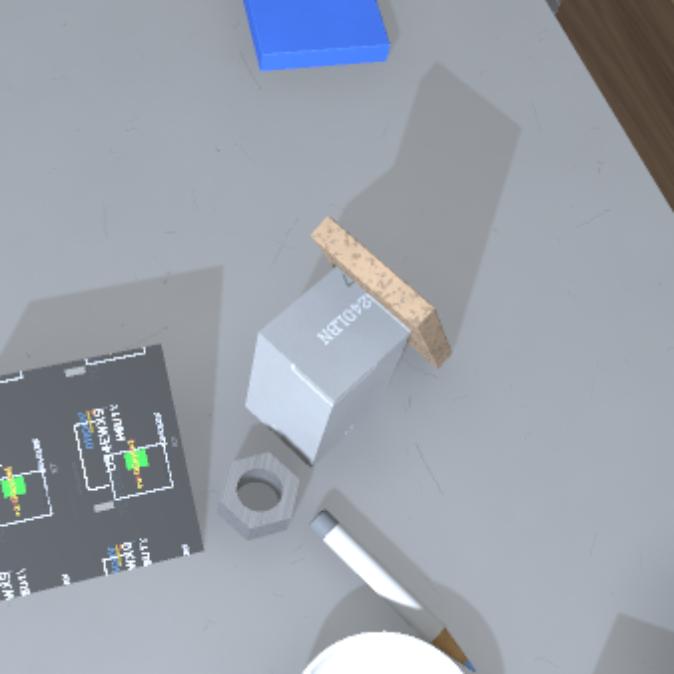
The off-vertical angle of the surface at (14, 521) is 62 degrees.
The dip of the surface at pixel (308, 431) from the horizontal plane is 90 degrees.
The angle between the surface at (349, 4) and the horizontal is 0 degrees.
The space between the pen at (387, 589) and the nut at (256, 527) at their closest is 0.9 centimetres.
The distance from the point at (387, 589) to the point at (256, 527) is 6.3 centimetres.
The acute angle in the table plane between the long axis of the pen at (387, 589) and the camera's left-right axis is 44 degrees.
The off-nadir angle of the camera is 30 degrees.
